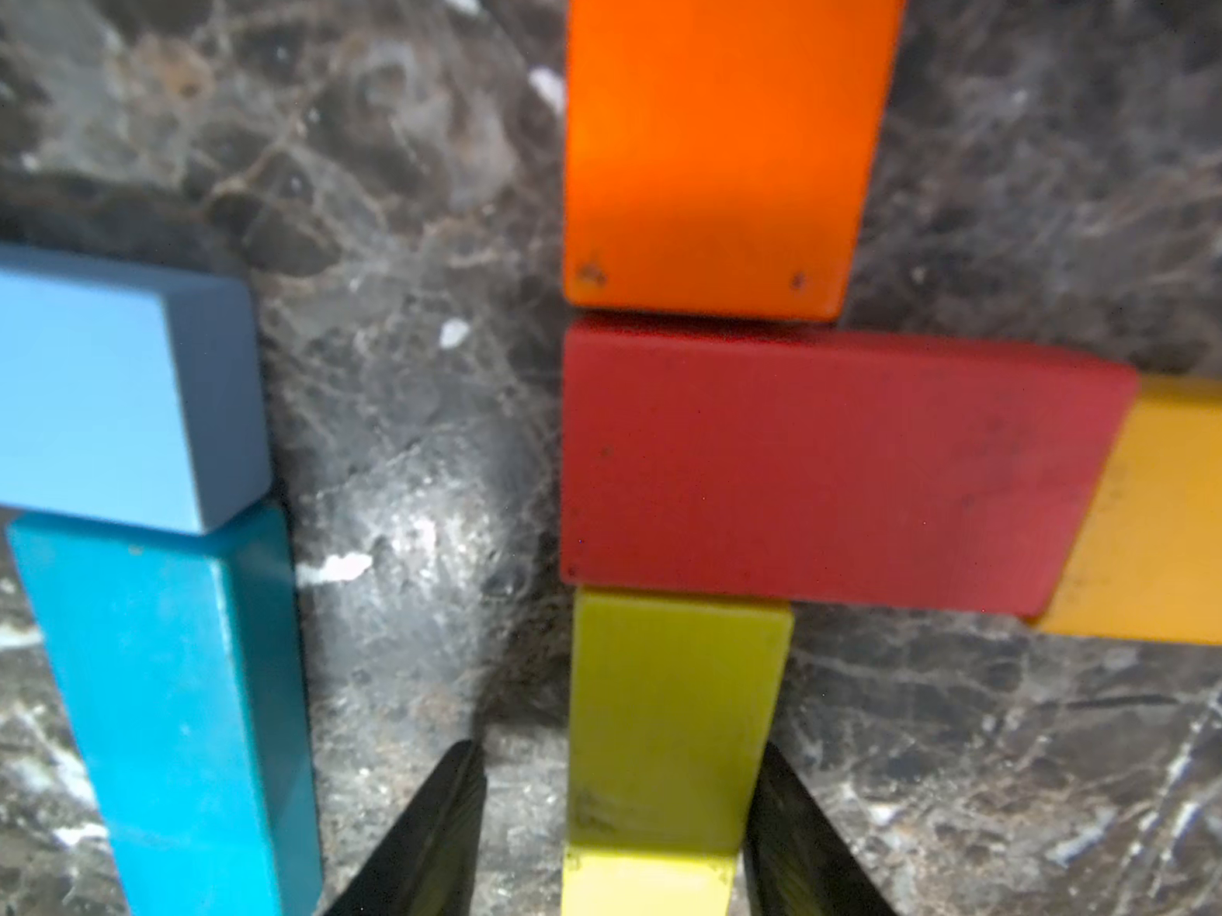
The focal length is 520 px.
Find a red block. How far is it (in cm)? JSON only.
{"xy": [818, 464], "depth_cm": 6.0}
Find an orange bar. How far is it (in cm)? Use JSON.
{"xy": [725, 83], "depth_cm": 4.8}
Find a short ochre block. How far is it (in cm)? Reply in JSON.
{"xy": [678, 665], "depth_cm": 7.3}
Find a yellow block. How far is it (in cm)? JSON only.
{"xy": [1216, 549], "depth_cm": 6.2}
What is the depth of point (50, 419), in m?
0.06
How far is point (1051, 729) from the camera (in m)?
0.09
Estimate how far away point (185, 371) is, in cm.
6.1
